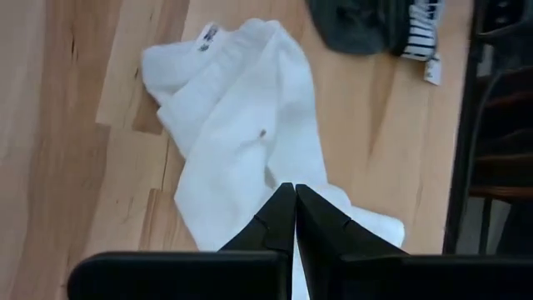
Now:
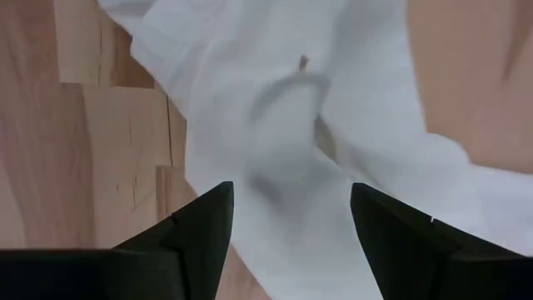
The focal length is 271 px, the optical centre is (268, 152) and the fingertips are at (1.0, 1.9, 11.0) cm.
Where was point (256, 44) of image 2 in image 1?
[234, 119]
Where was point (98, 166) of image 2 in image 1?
[107, 184]
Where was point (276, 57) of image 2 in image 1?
[245, 128]
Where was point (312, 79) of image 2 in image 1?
[265, 143]
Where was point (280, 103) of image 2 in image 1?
[243, 155]
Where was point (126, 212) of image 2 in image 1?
[119, 221]
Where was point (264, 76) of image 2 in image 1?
[238, 138]
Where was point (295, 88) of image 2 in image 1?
[255, 148]
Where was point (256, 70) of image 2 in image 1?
[232, 134]
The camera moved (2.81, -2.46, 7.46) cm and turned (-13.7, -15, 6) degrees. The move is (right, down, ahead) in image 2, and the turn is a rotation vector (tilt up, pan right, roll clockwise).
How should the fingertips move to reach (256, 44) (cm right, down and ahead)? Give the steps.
Match in image 1: (234, 119)
Lens distortion: small
Corrected for the turn = (234, 119) rotated by (13.7, 15, -6) degrees = (299, 50)
Shift in x = 299 - 256 = 43 px
Pixels from centre = 299 - 268 = 31 px
Depth = (focal length * move right - pixels from centre * move ahead) / shift = (271 * 2.81 - 31 * 7.46) / 43 = (761.51 - 231.26) / 43 = 530.25 / 43 = 12.3 cm
Right of the camera = (x - centre x) * depth / focal length = (256 - 268) * 12.3 / 271 = -0.5 cm
Down from the camera = (y - centre y) * depth / focal length = (44 - 152) * 12.3 / 271 = -4.9 cm
From the fingertips = (right, down, depth) - fingertips = (-0.5, -4.9, 12.3) - (1.0, 1.9, 11.0) = (-1.5, -6.8, 1.3) cm
Between the fingers? no
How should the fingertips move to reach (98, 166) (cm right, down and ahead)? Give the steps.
Match in image 1: (107, 184)
Lens distortion: small
Corrected for the turn = (107, 184) rotated by (13.7, 15, -6) degrees = (193, 130)
Shift in x = 193 - 98 = 95 px
Pixels from centre = 193 - 268 = -75 px
Depth = (focal length * move right - pixels from centre * move ahead) / shift = (271 * 2.81 - (-75) * 7.46) / 95 = (761.51 - (-559.5)) / 95 = 1321.01 / 95 = 13.9 cm
Right of the camera = (x - centre x) * depth / focal length = (98 - 268) * 13.9 / 271 = -8.7 cm
Down from the camera = (y - centre y) * depth / focal length = (166 - 152) * 13.9 / 271 = 0.7 cm
From the fingertips = (right, down, depth) - fingertips = (-8.7, 0.7, 13.9) - (1.0, 1.9, 11.0) = (-9.7, -1.2, 2.9) cm
Between the fingers? no
